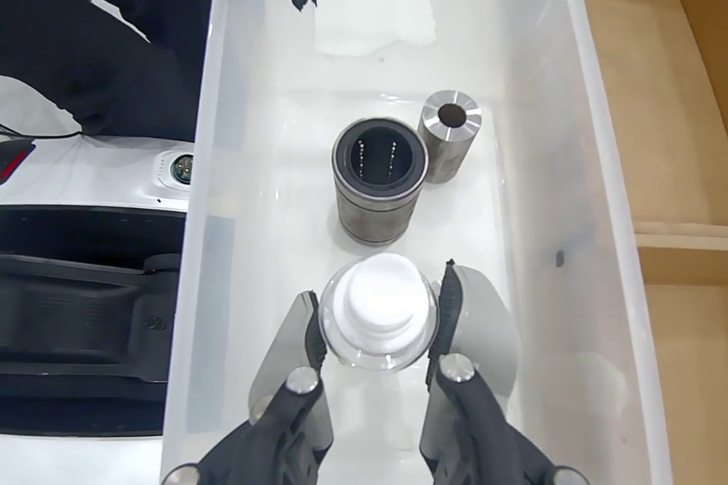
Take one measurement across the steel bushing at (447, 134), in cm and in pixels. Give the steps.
Real size ≈ 6.1 cm
Opposite edges: (436, 184), (457, 90)
Apparent size = √((457 - 436)² + (184 - 90)²) = 96 px
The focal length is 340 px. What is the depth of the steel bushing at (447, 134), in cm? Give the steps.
Distance from the camera = focal length × real size / apparent size = 340 × 6.1 / 96 = 21.6 cm
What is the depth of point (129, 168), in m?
0.489
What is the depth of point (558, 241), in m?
0.193
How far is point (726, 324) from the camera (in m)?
0.244
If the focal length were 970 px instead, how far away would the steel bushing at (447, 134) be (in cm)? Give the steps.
Distance from the camera = focal length × real size / apparent size = 970 × 6.1 / 96 = 61.6 cm
